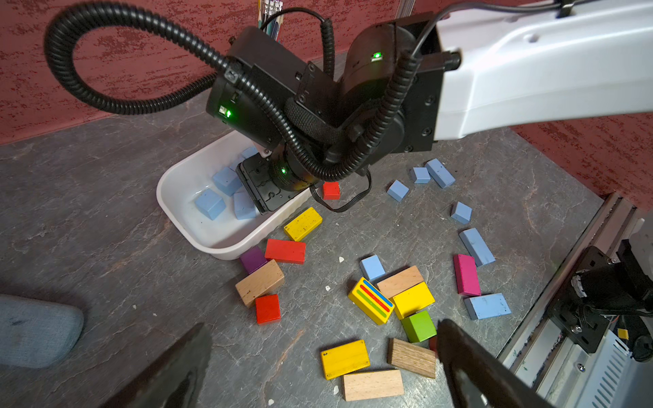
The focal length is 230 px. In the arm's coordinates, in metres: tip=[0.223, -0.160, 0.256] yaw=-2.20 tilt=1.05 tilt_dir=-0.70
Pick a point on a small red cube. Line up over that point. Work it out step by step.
Small red cube: pixel (268, 312)
Where the gripper would land: (300, 352)
Offset right in the picture ≈ -0.044 m
Offset up in the picture ≈ 0.040 m
Picture right, in the arm's axes = (cos(yaw), sin(yaw)) = (cos(-2.20), sin(-2.20)) = (-0.589, -0.808)
Picture up, in the arm's axes = (-sin(yaw), cos(yaw)) = (0.808, -0.589)
Move = offset right * picture right + offset up * picture up = -0.044 * (-0.589, -0.808) + 0.040 * (0.808, -0.589) = (0.058, 0.012) m
Target = tip + move = (0.223, -0.160) + (0.058, 0.012) = (0.281, -0.148) m
Distance to move = sqrt(0.058^2 + 0.012^2) = 0.059 m
Lined up before the move (within 0.02 m)? 0.059 >= 0.02, so no
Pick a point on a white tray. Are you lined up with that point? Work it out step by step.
White tray: pixel (223, 237)
Where the gripper would land: (300, 352)
Offset right in the picture ≈ -0.130 m
Offset up in the picture ≈ 0.144 m
Picture right, in the arm's axes = (cos(yaw), sin(yaw)) = (cos(-2.20), sin(-2.20)) = (-0.589, -0.808)
Picture up, in the arm's axes = (-sin(yaw), cos(yaw)) = (0.808, -0.589)
Move = offset right * picture right + offset up * picture up = -0.130 * (-0.589, -0.808) + 0.144 * (0.808, -0.589) = (0.193, 0.020) m
Target = tip + move = (0.223, -0.160) + (0.193, 0.020) = (0.416, -0.140) m
Distance to move = sqrt(0.193^2 + 0.020^2) = 0.194 m
Lined up (within 0.02 m)? 0.194 >= 0.02, so no
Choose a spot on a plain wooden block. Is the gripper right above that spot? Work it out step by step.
Plain wooden block: pixel (375, 384)
Where the gripper would land: (300, 352)
Offset right in the picture ≈ 0.094 m
Offset up in the picture ≈ -0.032 m
Picture right, in the arm's axes = (cos(yaw), sin(yaw)) = (cos(-2.20), sin(-2.20)) = (-0.589, -0.808)
Picture up, in the arm's axes = (-sin(yaw), cos(yaw)) = (0.808, -0.589)
Move = offset right * picture right + offset up * picture up = 0.094 * (-0.589, -0.808) + (-0.032) * (0.808, -0.589) = (-0.081, -0.057) m
Target = tip + move = (0.223, -0.160) + (-0.081, -0.057) = (0.142, -0.217) m
Distance to move = sqrt((-0.081)^2 + (-0.057)^2) = 0.099 m
Lined up (within 0.02 m)? 0.099 >= 0.02, so no
